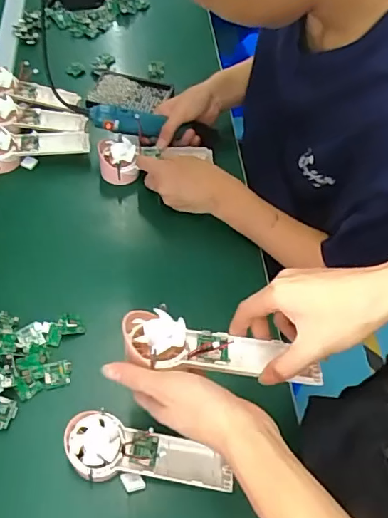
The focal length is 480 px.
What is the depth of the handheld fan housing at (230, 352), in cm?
42.9
